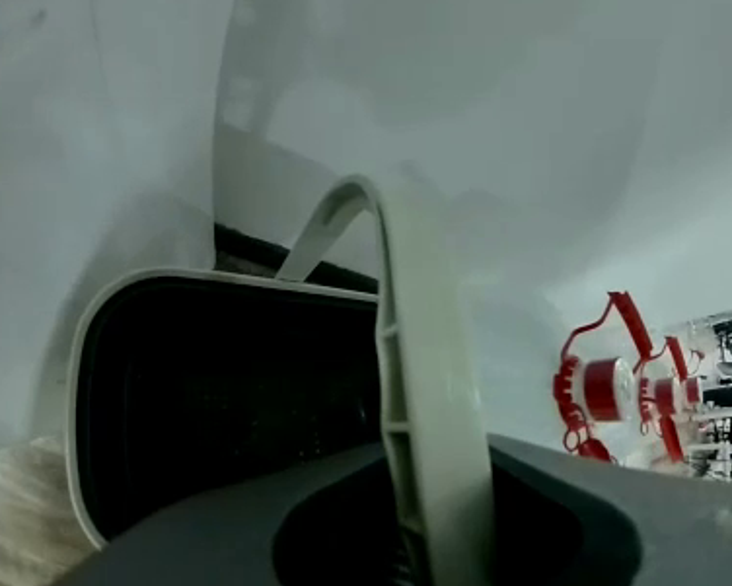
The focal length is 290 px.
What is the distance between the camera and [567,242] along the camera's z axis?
1.080ft

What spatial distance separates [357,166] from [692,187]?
37.2 centimetres

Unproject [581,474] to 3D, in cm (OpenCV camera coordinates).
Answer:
(5.1, 4.7, 5.4)

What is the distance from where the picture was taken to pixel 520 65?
6.27 inches

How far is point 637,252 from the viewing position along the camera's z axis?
299 mm

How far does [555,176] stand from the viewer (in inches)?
9.48

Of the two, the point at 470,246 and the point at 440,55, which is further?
the point at 470,246

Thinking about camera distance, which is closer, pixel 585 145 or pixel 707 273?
pixel 585 145

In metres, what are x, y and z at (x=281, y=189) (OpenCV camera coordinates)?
(-0.110, -0.128, 0.366)

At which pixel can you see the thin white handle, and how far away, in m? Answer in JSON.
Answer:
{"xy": [429, 429], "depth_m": 0.078}

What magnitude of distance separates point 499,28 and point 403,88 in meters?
0.087

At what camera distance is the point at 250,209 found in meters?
0.420

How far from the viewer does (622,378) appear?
0.180 m

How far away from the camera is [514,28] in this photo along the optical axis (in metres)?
0.137

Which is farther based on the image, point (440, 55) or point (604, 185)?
point (604, 185)

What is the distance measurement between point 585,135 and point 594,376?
0.215 meters

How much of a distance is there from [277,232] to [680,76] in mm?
518

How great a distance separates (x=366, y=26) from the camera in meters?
0.167
